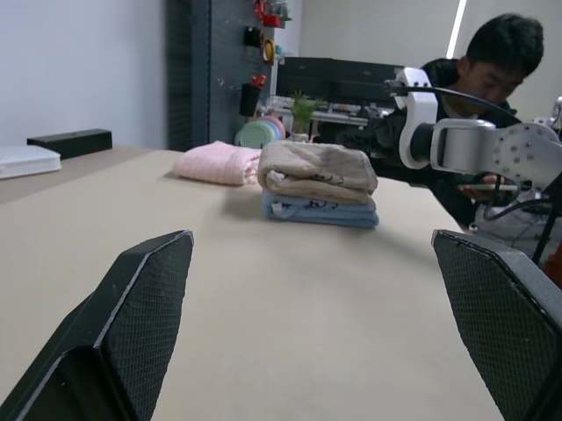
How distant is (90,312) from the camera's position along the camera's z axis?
0.061 meters

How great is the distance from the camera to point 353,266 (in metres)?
0.355

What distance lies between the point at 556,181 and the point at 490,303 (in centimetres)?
32.5

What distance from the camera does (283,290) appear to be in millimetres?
299

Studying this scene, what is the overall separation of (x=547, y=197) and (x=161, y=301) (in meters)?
0.394

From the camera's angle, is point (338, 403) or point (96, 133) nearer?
point (338, 403)

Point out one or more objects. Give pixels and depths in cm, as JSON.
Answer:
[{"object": "person", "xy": [492, 79], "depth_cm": 83.2}]

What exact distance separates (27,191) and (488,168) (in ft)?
1.886

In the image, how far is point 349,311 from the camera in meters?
0.280

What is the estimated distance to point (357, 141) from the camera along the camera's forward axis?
0.497m

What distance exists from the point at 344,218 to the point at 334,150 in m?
0.106

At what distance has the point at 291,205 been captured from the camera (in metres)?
0.457

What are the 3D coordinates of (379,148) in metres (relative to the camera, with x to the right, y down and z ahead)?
(0.134, -0.087, 0.464)

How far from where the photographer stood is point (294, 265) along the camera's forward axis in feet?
1.130

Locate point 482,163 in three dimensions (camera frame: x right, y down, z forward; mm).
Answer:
(211, -52, 356)

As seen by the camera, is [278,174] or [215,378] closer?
[215,378]

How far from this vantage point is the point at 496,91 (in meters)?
0.839

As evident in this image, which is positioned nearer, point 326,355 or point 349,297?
point 326,355
